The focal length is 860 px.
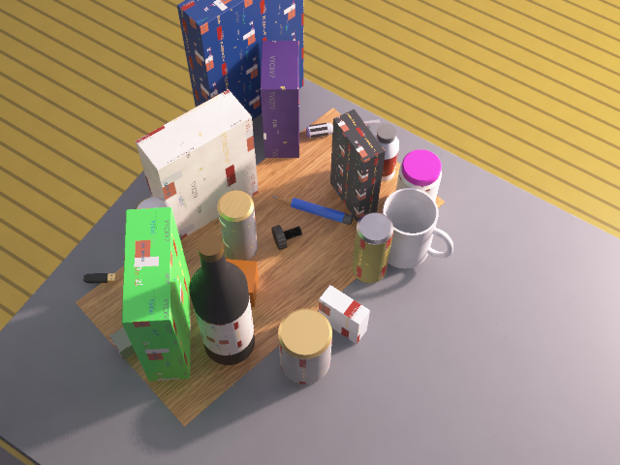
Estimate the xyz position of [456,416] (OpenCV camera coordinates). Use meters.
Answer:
(0.209, 0.262, 1.223)

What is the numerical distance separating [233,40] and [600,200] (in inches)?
47.81

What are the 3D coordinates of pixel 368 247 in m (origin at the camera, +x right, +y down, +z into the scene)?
(0.084, 0.021, 1.221)

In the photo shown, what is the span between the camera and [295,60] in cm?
130.8

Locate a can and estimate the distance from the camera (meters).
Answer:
[305,346], 1.156 meters

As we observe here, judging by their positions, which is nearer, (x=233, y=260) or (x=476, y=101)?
(x=233, y=260)

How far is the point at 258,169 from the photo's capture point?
4.681ft

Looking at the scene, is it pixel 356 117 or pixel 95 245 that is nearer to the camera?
pixel 356 117

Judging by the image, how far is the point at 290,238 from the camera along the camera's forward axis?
1342 mm

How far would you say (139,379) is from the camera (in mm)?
1248

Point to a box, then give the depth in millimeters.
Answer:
(356, 164), 1259 millimeters

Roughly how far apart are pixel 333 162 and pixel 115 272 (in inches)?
15.01

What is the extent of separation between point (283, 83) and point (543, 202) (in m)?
0.470

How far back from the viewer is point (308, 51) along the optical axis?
236.9 centimetres

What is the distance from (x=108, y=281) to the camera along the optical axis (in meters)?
1.319

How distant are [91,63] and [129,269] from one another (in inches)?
55.07

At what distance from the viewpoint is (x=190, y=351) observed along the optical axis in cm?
126.8

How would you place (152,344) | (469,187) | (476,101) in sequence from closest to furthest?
(152,344)
(469,187)
(476,101)

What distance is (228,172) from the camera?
1.297m
